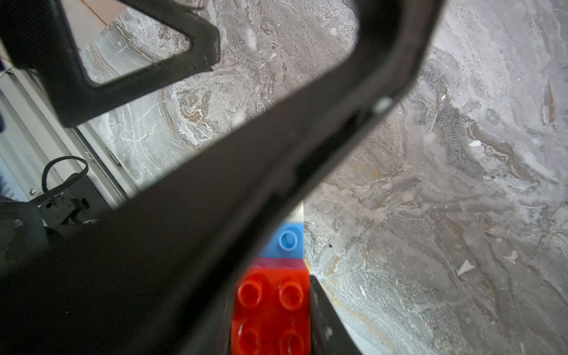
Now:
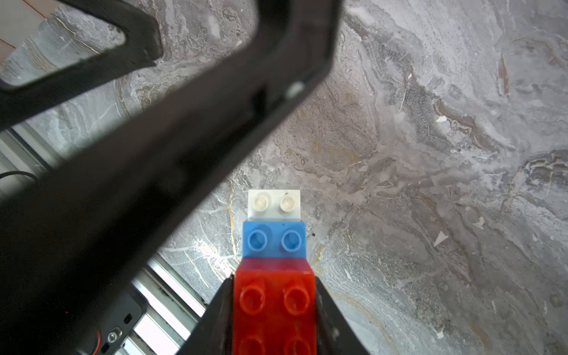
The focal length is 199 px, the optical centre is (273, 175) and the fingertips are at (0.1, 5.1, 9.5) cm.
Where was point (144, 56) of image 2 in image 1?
[204, 62]
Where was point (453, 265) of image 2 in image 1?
[478, 298]
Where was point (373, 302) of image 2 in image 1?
[387, 323]
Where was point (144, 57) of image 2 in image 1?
[203, 63]
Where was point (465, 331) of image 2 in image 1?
out of view
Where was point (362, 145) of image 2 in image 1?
[387, 163]
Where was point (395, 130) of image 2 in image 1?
[423, 151]
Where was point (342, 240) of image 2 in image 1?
[359, 256]
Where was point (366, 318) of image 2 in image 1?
[378, 338]
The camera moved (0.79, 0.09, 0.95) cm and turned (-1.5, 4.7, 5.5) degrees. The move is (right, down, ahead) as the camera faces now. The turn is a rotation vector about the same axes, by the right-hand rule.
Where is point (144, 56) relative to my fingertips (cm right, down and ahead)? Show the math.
Match in image 1: (204, 62)
Lens distortion: small
Without the rotation = (204, 62) rotated by (1.5, -4.7, -5.5) degrees = (172, 59)
Parallax in x = 172 - 144 = 28 px
Pixels from centre = 172 - 273 = -101 px
Depth = (focal length × move right - pixels from centre × move ahead) / parallax = (199 × 0.79 - (-101) × 0.95) / 28 = (157.21 - (-95.95)) / 28 = 253.16 / 28 = 9.0 cm
Right of the camera ≈ -5.8 cm
Down from the camera ≈ -5.0 cm
Offset = (right, down, depth) - fingertips = (-5.8, -5.0, 9.0) - (0.1, 5.1, 9.5) = (-5.9, -10.1, -0.5) cm
Between the fingers? no
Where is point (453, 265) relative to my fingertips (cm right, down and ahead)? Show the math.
Match in image 1: (478, 298)
Lens distortion: small
Without the rotation = (478, 298) rotated by (1.5, -4.7, -5.5) degrees = (454, 264)
Parallax in x = 454 - 453 = 1 px, too small to triangulate
Depth ≈ 22.3 cm
Right of the camera ≈ 20.4 cm
Down from the camera ≈ 9.5 cm
Offset = (right, down, depth) - fingertips = (20.4, 9.5, 22.3) - (0.1, 5.1, 9.5) = (20.3, 4.4, 12.8) cm
Between the fingers? no
